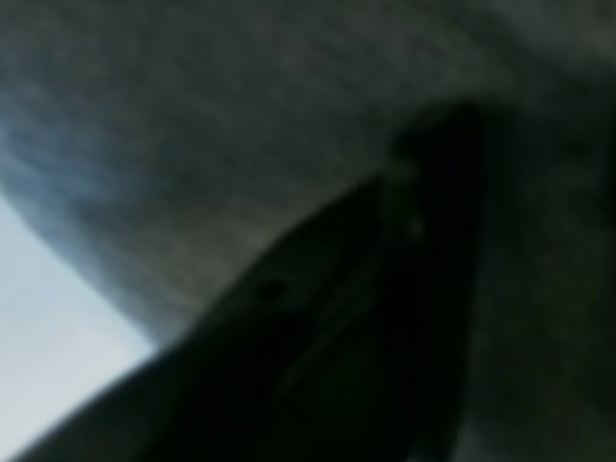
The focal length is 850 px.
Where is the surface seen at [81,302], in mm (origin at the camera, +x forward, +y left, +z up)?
(135, 30, -10)

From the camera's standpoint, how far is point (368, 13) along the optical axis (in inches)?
4.44

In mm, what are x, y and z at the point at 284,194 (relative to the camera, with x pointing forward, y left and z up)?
(123, 2, 5)

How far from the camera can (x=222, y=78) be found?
119 mm

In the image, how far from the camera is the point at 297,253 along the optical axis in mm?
93

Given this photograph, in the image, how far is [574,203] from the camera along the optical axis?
0.361ft

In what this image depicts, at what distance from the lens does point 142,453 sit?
68 mm

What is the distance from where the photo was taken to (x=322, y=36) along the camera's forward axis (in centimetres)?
11.5

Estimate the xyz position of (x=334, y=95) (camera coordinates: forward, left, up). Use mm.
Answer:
(117, -4, 18)

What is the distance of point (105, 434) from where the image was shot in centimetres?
7.1

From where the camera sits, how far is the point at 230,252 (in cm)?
12.7

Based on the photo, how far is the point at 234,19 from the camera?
4.61 inches
